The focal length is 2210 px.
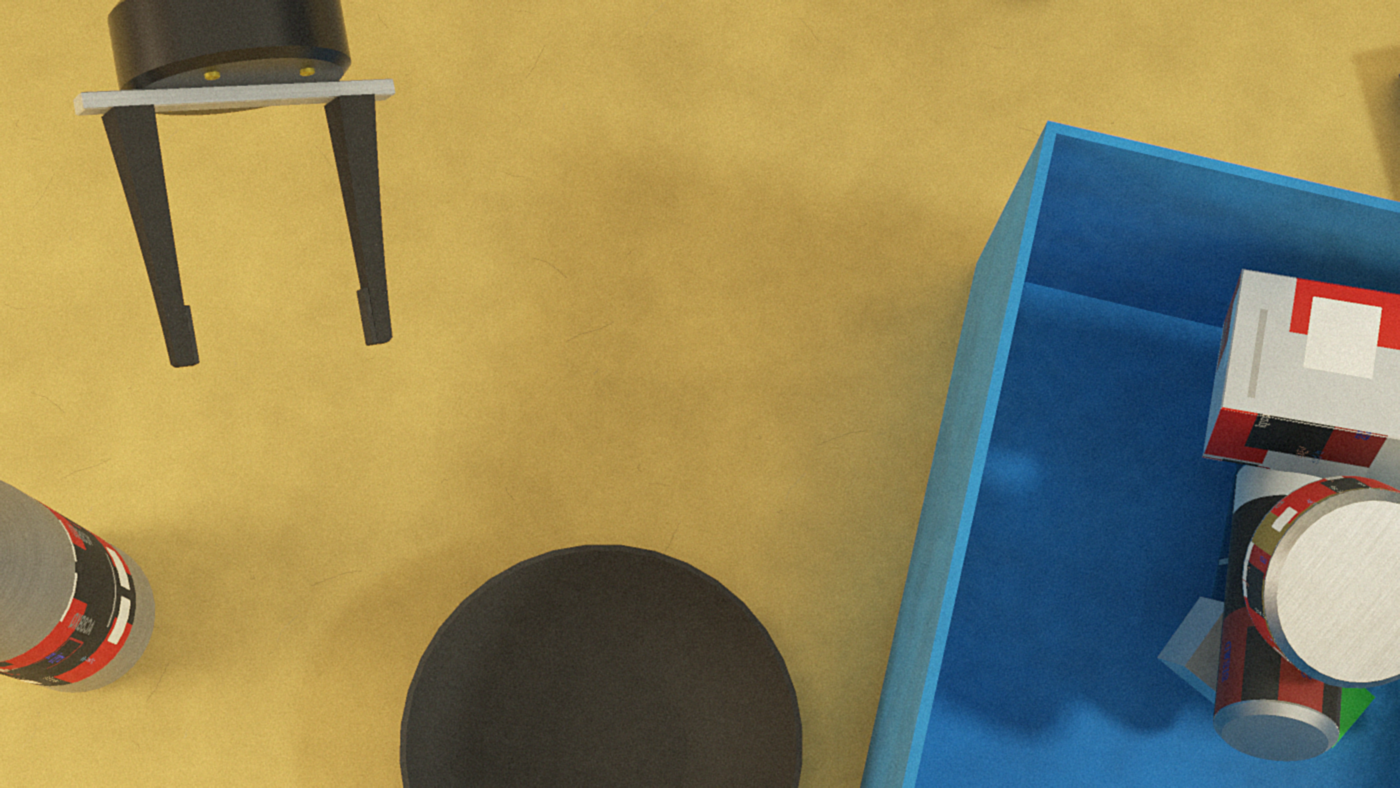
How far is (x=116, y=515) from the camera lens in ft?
3.613

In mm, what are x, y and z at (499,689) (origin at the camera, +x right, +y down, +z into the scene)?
(-97, 144, 1074)

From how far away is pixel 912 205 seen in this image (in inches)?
44.92

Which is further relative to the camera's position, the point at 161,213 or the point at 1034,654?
the point at 1034,654

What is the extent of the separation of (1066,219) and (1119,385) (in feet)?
0.431

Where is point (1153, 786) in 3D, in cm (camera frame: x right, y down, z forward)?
(22.1, 19.1, 107.7)

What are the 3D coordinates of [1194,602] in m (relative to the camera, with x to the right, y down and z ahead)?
(0.245, 0.103, 1.096)

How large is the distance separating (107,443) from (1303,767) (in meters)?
0.613

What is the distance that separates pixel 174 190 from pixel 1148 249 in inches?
19.39

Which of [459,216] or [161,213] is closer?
[161,213]

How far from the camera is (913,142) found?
45.20 inches

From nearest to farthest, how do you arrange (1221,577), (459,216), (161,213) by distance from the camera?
(161,213), (1221,577), (459,216)

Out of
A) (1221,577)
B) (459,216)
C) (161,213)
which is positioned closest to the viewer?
(161,213)

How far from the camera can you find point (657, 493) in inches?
43.59

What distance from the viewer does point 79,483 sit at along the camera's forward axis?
1.104m

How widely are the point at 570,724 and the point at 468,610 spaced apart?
0.274 feet

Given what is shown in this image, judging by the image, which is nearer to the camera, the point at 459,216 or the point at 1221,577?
the point at 1221,577

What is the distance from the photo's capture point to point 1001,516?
1104 millimetres

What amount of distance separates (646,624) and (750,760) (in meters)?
0.083

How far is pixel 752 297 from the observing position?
3.705ft

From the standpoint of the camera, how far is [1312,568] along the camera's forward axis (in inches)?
35.66

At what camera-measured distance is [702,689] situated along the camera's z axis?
1.077 meters

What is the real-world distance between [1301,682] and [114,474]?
57.9 cm
